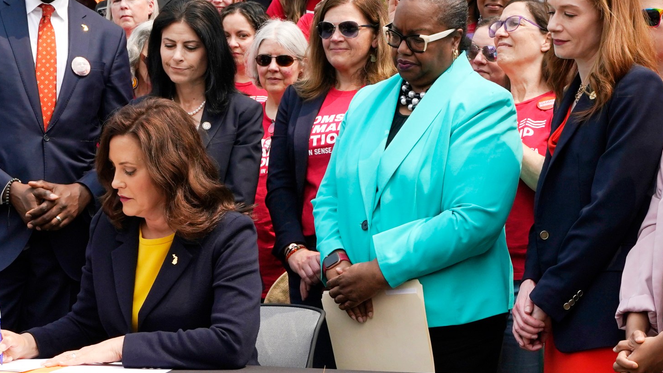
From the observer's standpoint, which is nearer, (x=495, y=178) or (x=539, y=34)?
(x=495, y=178)

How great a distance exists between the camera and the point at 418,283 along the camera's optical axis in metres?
3.32

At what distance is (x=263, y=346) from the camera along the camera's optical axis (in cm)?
339

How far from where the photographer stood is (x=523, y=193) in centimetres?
383

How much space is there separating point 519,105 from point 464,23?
0.57 metres

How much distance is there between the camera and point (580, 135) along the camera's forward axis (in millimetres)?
3100

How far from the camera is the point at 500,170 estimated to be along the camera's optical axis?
3.36 m

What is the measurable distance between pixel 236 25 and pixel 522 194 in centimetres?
213

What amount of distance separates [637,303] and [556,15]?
961mm

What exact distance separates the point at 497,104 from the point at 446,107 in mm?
171

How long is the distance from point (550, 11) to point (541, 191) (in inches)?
30.2

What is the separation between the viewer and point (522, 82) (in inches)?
166

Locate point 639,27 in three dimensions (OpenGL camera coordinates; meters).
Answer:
(0.94, 0.49, -3.21)

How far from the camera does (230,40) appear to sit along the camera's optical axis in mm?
5342

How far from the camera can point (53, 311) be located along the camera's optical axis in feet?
12.7

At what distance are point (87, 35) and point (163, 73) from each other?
0.42 m

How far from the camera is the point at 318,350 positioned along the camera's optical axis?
3.61 m

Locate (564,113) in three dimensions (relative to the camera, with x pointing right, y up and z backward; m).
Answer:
(0.73, 0.23, -3.30)

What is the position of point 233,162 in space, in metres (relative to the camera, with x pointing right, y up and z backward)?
(-0.38, 0.09, -4.14)

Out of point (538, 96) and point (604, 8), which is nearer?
point (604, 8)

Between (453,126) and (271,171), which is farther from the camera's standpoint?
(271,171)
